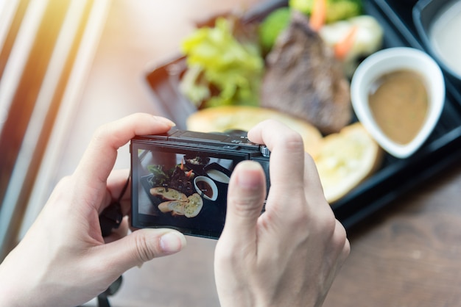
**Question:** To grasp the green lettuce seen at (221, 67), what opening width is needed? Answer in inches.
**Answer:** Around 3.5 in

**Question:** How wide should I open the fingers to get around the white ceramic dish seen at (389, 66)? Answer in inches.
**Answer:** Around 3.3 in

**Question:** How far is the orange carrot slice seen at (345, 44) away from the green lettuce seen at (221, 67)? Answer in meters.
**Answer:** Around 0.124 m

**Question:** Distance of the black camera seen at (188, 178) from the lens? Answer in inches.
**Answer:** Around 17.6 in

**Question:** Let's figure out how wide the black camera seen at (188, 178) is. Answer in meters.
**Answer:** Around 0.103 m

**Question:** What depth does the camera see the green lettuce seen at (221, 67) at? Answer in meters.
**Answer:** Around 0.633 m

